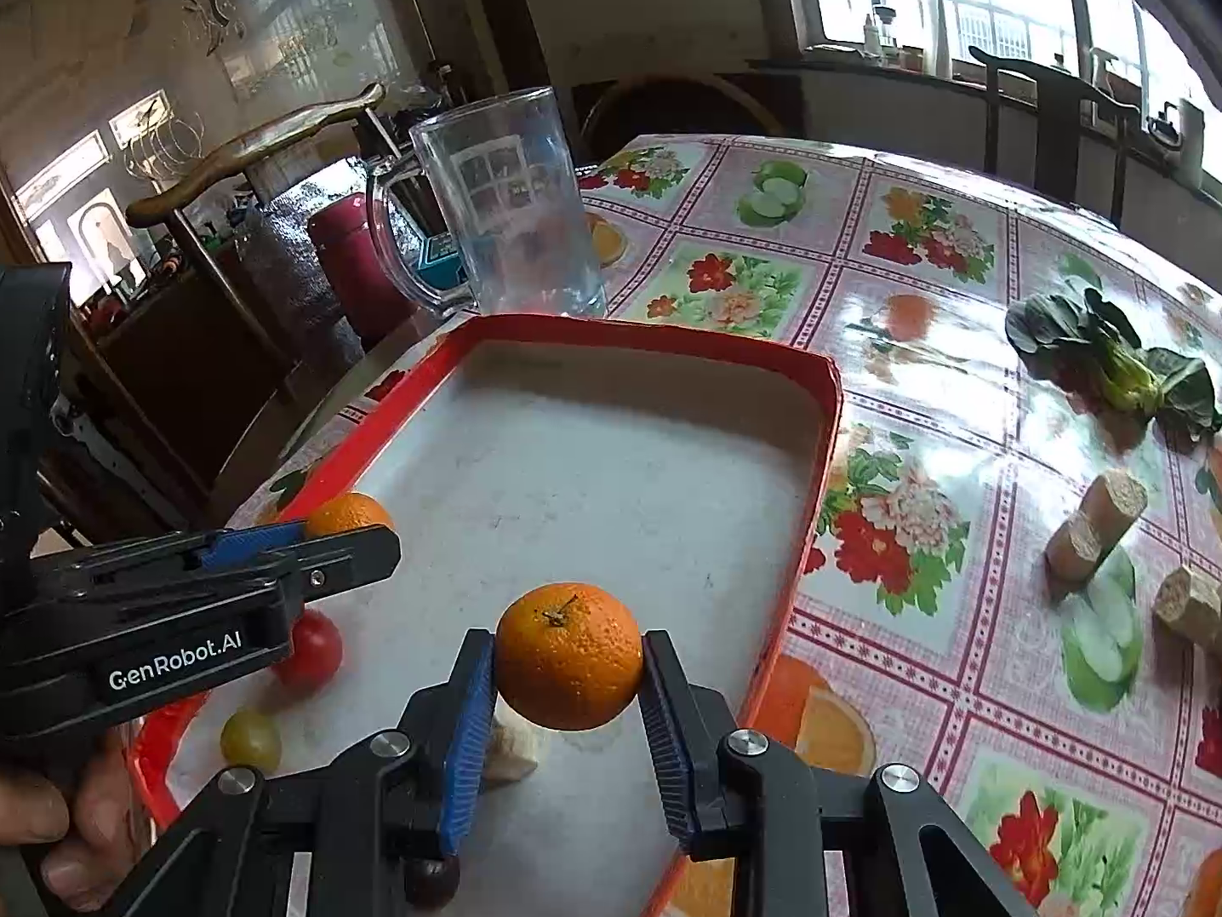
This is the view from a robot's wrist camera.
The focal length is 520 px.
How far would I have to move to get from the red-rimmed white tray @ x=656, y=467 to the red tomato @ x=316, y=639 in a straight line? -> roughly 0.154 metres
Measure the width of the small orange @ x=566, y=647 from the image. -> roughly 0.032 metres
